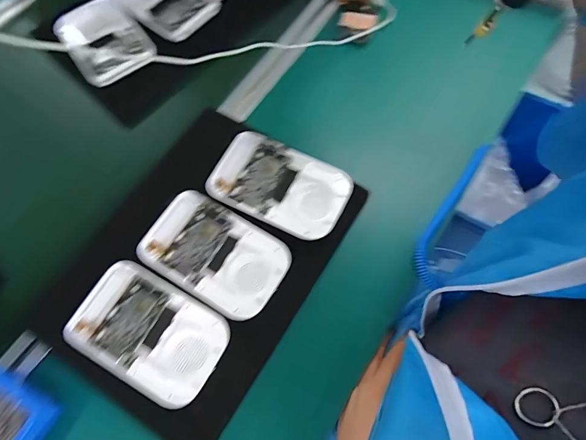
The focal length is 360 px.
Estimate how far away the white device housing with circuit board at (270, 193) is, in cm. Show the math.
Opposite edges: (220, 158), (341, 215)
Actual size ~ 16.2 cm
Apparent size = sqrt((341 - 220)**2 + (215 - 158)**2) = 134 px
Distance = focal length * actual size / apparent size = 360 * 16.2 / 134 = 43.5 cm
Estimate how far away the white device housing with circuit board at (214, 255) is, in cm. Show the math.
Opposite edges: (158, 217), (274, 293)
Actual size ~ 15.6 cm
Apparent size = sqrt((274 - 158)**2 + (293 - 217)**2) = 139 px
Distance = focal length * actual size / apparent size = 360 * 15.6 / 139 = 40.4 cm
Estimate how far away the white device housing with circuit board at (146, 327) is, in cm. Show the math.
Opposite edges: (87, 295), (210, 376)
Actual size ~ 15.4 cm
Apparent size = sqrt((210 - 87)**2 + (376 - 295)**2) = 147 px
Distance = focal length * actual size / apparent size = 360 * 15.4 / 147 = 37.7 cm
